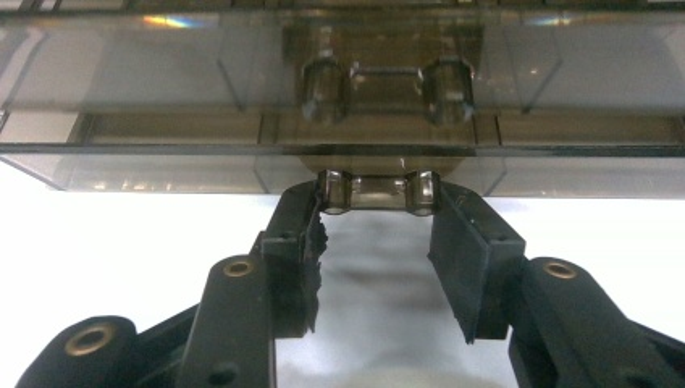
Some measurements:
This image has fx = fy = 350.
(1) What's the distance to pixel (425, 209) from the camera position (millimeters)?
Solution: 87 mm or so.
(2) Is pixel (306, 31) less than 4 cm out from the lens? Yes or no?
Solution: No
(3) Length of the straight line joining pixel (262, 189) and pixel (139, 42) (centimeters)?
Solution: approx 5.8 cm
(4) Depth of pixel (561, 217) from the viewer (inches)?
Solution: Looks like 4.5 in.
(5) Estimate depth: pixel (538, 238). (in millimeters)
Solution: Roughly 113 mm.
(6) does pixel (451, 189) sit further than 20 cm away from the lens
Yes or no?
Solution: No
